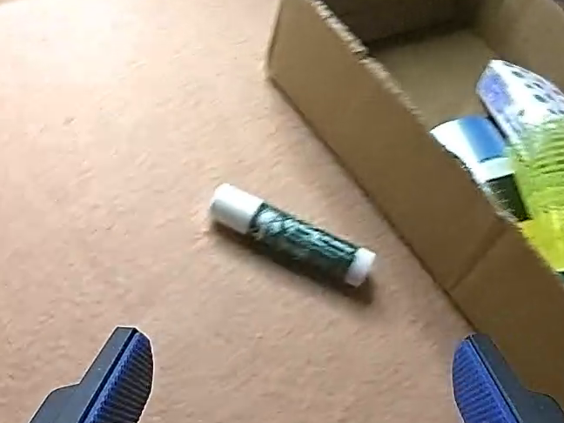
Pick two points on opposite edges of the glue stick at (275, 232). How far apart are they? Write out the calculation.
Physical span ≈ 7.2 cm
Edges: (210, 201), (370, 277)
Apparent span = √((370 − 210)² + (277 − 201)²) = 177 px
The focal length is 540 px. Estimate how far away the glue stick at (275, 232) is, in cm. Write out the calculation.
Depth = focal length × physical span / apparent span = 540 × 7.2 / 177 = 22.0 cm
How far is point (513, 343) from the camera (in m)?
0.20
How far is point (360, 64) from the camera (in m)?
0.21
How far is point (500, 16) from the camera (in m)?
0.33
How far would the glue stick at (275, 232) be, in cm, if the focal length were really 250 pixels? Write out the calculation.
Depth = focal length × physical span / apparent span = 250 × 7.2 / 177 = 10.2 cm
